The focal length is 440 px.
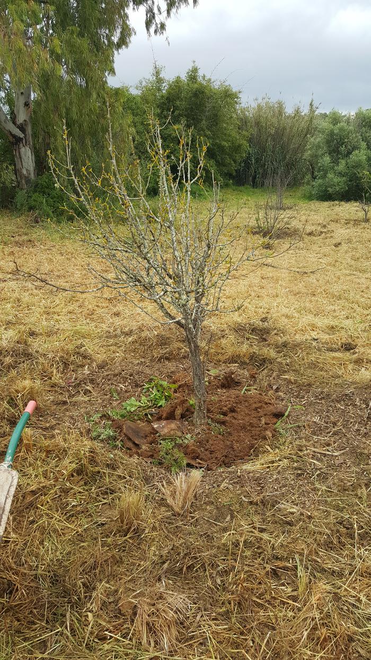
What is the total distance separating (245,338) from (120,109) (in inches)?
296

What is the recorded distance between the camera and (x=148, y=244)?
2.60 metres

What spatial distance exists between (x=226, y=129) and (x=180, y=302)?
15757 millimetres

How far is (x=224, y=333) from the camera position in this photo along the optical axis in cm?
421

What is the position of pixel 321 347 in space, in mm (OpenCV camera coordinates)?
(1235, 156, 3988)

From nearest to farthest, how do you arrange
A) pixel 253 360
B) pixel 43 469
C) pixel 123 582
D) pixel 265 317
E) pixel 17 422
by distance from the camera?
pixel 123 582 → pixel 43 469 → pixel 17 422 → pixel 253 360 → pixel 265 317

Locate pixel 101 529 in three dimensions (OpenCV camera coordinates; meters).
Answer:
(-0.40, 0.95, 2.09)

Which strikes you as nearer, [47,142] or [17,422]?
[17,422]

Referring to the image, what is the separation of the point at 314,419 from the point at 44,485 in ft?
5.64

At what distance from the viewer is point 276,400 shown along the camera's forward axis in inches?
123

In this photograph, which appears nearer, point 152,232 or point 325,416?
point 152,232

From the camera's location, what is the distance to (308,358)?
12.2 ft

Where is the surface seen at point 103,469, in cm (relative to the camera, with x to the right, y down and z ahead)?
(-46, 77, 243)

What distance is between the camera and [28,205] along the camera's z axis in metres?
9.67

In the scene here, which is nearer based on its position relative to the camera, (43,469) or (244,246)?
(43,469)

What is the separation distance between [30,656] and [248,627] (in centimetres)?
80

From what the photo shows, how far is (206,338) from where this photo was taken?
13.4 ft

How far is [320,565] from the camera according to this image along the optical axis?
6.27 ft

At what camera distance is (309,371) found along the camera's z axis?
3.53 meters

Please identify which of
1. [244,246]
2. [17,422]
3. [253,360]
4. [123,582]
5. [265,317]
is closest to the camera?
[123,582]

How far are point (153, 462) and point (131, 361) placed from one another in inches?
51.8

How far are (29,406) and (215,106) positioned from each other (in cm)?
1566

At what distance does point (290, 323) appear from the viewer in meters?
4.62
